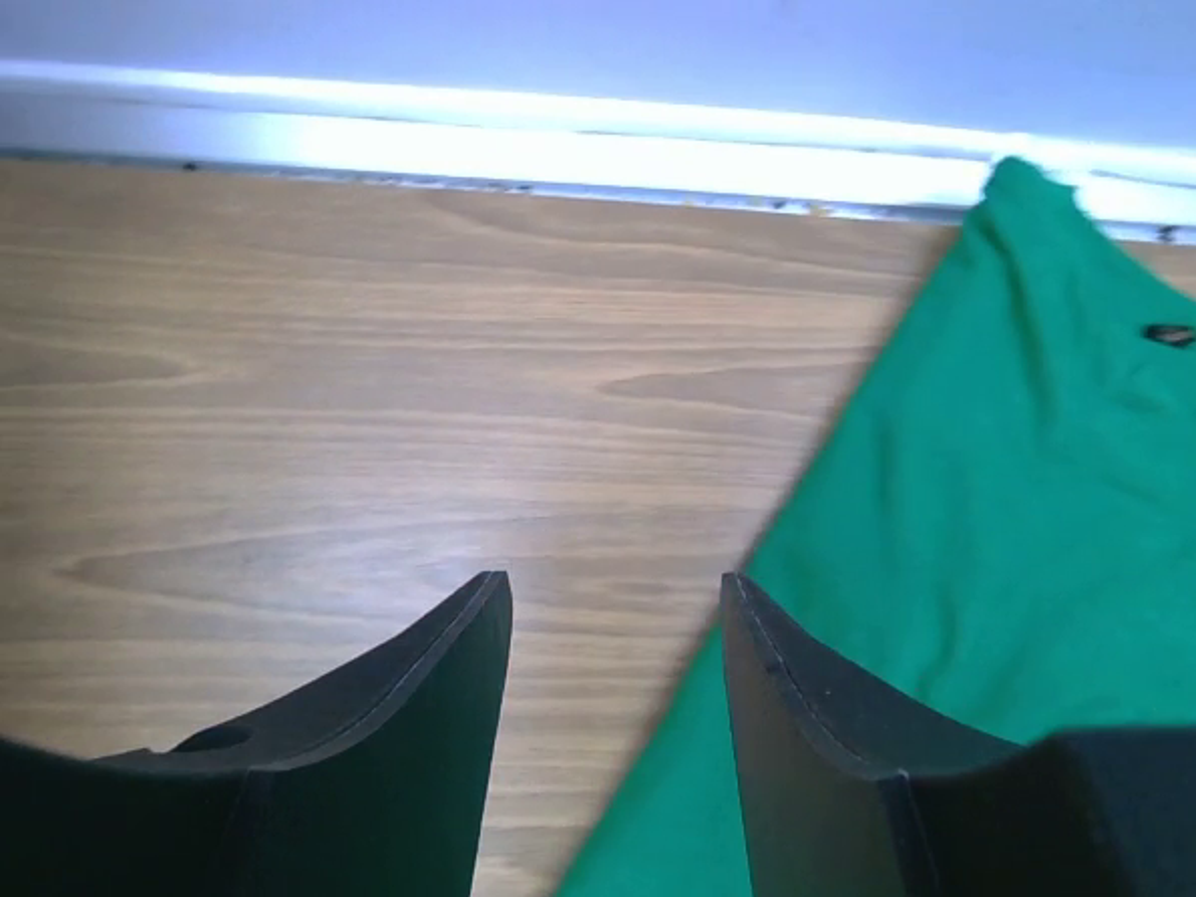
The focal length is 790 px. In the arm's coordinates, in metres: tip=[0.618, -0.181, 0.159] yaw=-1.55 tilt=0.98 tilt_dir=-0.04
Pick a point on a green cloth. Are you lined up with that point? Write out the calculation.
Green cloth: at (1032, 527)
Where the gripper would land if lowered straight down: (598, 584)
Gap right in the image: about 0.158 m
Gap up in the image: about 0.020 m
Image right, in the arm's axes = (cos(yaw), sin(yaw)) = (cos(-1.55), sin(-1.55)) = (0.021, -1.000)
Image up, in the arm's axes = (-sin(yaw), cos(yaw)) = (1.000, 0.021)
Move = gap right * image right + gap up * image up = 0.158 * (0.021, -1.000) + 0.020 * (1.000, 0.021) = (0.023, -0.158) m
New position = tip + move = (0.618, -0.181) + (0.023, -0.158) = (0.641, -0.339) m
Distance to move = sqrt(0.023^2 + (-0.158)^2) = 0.160 m
Lined up (within 0.02 m)? 0.160 >= 0.02, so no
